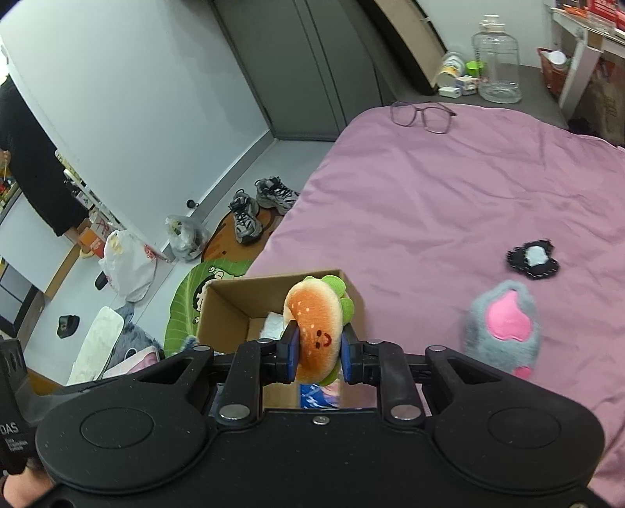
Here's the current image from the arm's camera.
Depth estimate for the burger plush at (316, 328), please. Report lengths in cm. Round it.
13
Depth estimate for point (248, 260), please. Report lengths in cm. Round it.
108
Depth estimate for the pink heart at (504, 324), please. Report lengths in cm. Round it.
20
Depth estimate for point (452, 147), please. Report lengths in cm. Round it.
43
Depth estimate for point (213, 467), please. Report lengths in cm. Round it.
4
